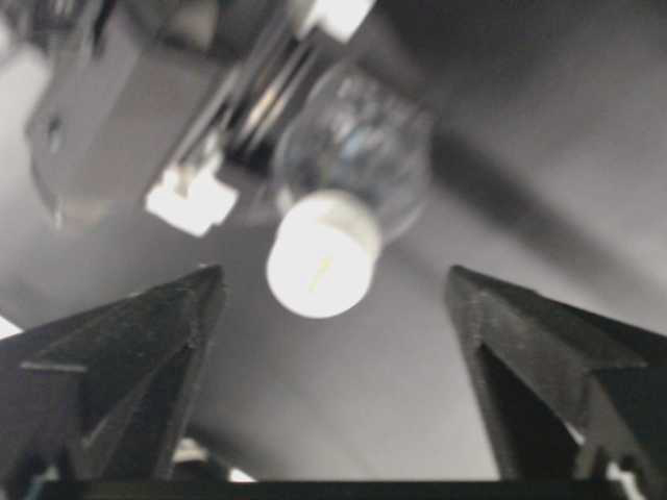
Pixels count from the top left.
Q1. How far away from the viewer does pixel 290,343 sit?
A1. Depth: 45.8 cm.

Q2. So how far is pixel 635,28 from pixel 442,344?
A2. ~21.2 cm

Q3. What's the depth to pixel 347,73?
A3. I'd say 28.5 cm.

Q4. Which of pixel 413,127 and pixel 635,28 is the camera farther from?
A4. I'd go with pixel 635,28.

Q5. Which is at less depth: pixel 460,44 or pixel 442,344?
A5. Closer: pixel 460,44

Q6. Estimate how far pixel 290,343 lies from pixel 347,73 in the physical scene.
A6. I'd say 22.2 cm.

